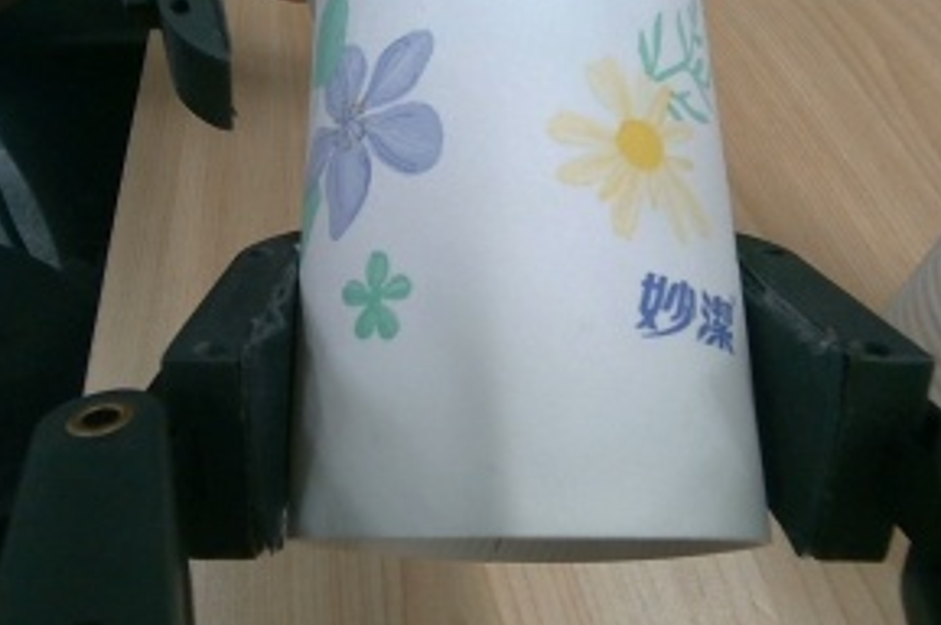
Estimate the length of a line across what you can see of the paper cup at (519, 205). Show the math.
Actual size ≈ 4.8 cm
Endpoints: (307, 205), (727, 205)
Size in the image = 727 - 307 = 420 px
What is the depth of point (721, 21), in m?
0.338
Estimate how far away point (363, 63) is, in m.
0.080
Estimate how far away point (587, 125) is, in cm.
7.3
